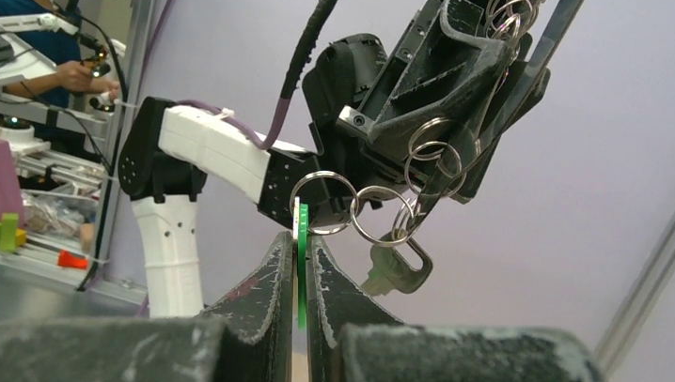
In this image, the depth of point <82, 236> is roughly 34.0 inches.
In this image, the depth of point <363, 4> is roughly 26.2 inches.
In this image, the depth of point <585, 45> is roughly 27.3 inches.
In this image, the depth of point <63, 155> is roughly 48.6 inches.
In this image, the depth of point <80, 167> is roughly 47.3 inches.
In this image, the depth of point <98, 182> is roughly 44.3 inches.
